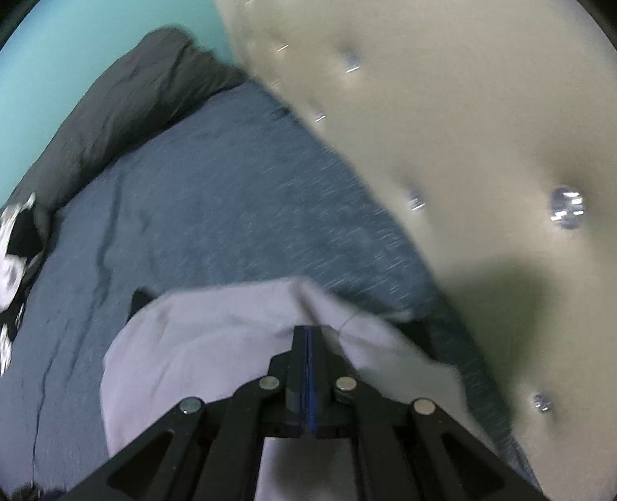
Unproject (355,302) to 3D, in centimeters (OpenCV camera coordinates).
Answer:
(3.8, 4.2, 19.9)

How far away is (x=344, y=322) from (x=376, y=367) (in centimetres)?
3.1

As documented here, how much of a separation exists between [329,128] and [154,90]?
473mm

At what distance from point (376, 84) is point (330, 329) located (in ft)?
0.53

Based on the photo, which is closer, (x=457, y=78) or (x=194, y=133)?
(x=457, y=78)

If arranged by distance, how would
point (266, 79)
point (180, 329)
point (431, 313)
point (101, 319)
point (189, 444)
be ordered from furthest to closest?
point (266, 79), point (101, 319), point (431, 313), point (180, 329), point (189, 444)

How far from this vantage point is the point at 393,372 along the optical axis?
11.3 cm

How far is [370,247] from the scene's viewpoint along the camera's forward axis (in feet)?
0.71

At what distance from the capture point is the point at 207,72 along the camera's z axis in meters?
0.45

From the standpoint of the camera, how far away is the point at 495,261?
0.363 feet

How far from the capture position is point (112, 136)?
1.451ft

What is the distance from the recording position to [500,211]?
96mm

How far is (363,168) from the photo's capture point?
0.753 feet

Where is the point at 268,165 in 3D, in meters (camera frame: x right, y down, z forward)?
(-0.052, -0.112, 0.316)

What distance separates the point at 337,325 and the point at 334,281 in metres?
0.08

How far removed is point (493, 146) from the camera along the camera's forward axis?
83mm

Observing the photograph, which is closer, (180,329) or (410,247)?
(180,329)

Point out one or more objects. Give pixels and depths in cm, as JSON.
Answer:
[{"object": "headboard", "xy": [491, 288], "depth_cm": 11.9}]
